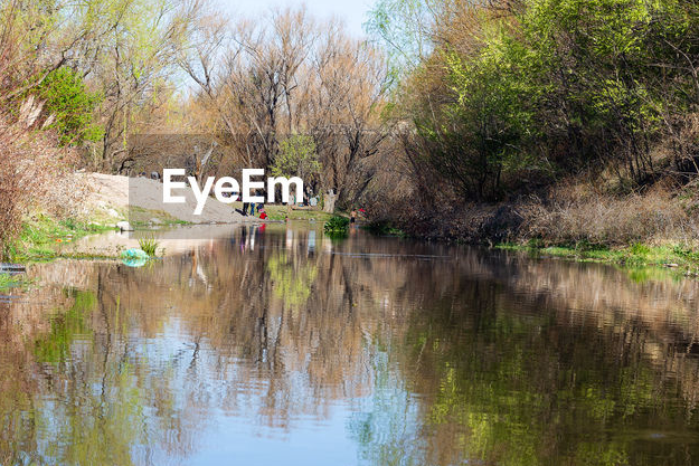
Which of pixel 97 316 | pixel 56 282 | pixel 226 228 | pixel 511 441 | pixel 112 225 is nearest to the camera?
pixel 511 441

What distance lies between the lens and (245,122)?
7360 cm

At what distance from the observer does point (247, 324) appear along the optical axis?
12.6 metres

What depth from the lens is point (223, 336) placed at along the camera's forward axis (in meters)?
11.4

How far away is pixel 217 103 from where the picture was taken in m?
75.0

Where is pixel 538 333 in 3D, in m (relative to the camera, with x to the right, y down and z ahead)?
(1.99, 1.06, 12.03)

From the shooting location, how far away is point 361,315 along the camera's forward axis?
13.7 metres

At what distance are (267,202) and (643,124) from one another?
41.8 metres

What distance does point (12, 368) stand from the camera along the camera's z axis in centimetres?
849

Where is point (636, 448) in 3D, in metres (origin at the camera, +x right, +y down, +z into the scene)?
(1.66, 1.24, 6.60)

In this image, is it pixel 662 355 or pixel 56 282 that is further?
pixel 56 282

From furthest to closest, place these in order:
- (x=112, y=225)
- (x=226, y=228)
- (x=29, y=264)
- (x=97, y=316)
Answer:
1. (x=226, y=228)
2. (x=112, y=225)
3. (x=29, y=264)
4. (x=97, y=316)

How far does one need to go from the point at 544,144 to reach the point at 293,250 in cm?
1100

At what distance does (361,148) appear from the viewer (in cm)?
7153

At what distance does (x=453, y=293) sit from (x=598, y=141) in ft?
62.3

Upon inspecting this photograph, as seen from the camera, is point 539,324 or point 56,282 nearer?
point 539,324

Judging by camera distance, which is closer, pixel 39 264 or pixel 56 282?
pixel 56 282

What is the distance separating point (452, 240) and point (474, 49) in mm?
6678

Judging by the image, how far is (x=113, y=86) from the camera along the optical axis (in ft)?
175

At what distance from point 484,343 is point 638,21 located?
2081 centimetres

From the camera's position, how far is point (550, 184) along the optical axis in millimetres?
37472

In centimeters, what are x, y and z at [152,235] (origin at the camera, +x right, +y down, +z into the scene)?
(-634, 6, 3647)

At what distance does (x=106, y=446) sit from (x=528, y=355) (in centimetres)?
498
